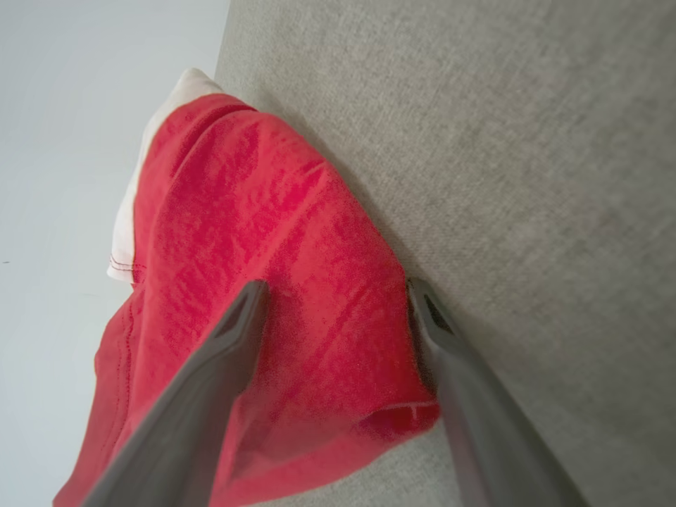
> The spot at x=518, y=296 vs the spot at x=127, y=138: is the first one farther from the camera?
nope
> I want to know how far the spot at x=86, y=183 is from the camera.
540 millimeters
> If I'm looking through this camera, how far away is the spot at x=579, y=212?
61 millimeters
> Is the spot at x=534, y=360 further away from the camera than the spot at x=441, y=150?
nope
> How far do you reckon the spot at x=127, y=138 is from the spot at x=86, y=183?
104 millimeters
